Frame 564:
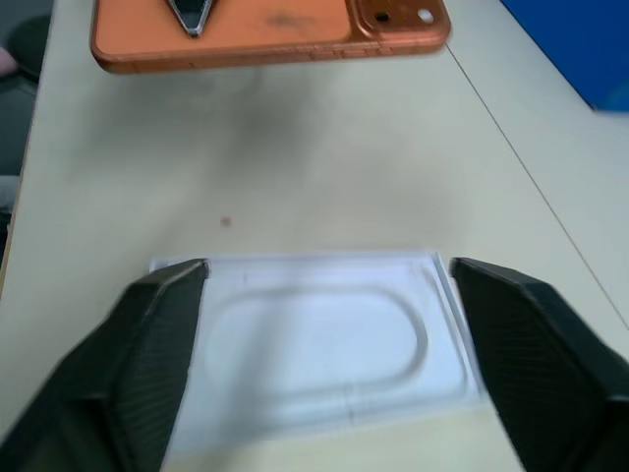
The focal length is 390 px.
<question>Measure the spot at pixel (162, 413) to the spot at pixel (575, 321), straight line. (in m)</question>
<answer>0.072m</answer>
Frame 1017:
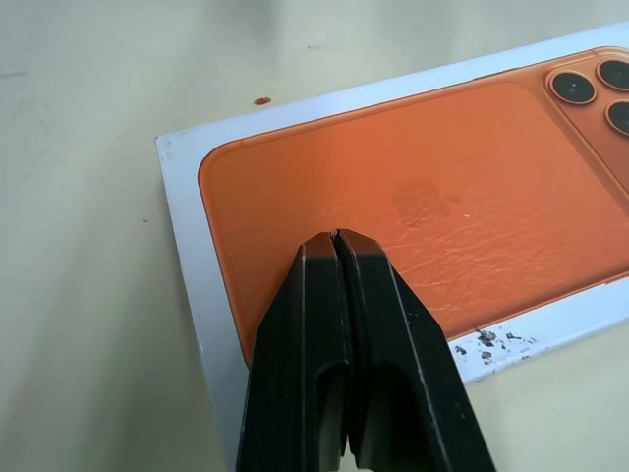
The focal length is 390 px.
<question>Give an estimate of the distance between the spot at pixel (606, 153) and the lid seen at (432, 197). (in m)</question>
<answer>0.064m</answer>
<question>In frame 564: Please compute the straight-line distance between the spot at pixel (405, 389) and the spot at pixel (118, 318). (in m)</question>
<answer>0.202m</answer>
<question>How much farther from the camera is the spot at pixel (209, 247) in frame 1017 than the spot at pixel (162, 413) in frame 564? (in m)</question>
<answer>0.033m</answer>
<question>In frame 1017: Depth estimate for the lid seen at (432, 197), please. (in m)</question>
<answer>0.111m</answer>
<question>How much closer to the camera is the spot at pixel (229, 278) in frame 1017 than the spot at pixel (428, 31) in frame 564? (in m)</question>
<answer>0.074m</answer>
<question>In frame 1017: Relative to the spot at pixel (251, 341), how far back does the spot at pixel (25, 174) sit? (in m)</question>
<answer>0.060m</answer>
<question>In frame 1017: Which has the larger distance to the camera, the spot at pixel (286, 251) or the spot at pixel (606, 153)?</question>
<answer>the spot at pixel (606, 153)</answer>
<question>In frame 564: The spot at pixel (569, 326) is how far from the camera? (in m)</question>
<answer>0.063m</answer>
